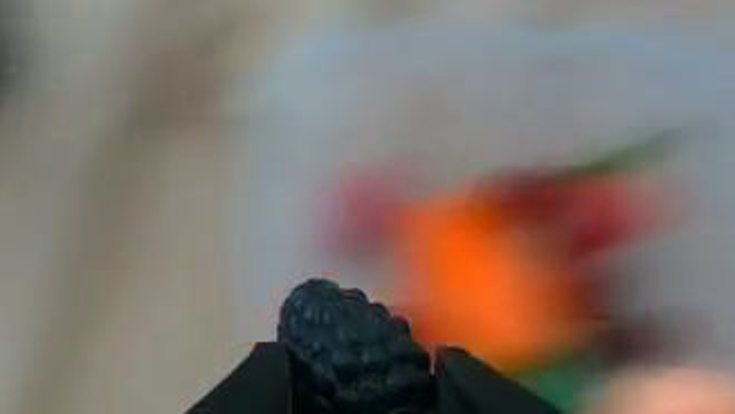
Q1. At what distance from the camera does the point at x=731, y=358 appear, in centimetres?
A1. Depth: 26.0 centimetres.

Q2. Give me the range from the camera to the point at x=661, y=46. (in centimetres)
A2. Maybe 35.6 centimetres.

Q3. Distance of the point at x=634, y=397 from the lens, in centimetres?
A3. I'd say 21.2 centimetres.

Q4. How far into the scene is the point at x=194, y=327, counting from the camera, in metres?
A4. Close to 0.248 metres.

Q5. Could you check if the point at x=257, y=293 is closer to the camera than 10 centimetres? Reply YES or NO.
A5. NO

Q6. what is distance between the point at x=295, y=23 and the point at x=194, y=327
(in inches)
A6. Close to 6.1 inches.

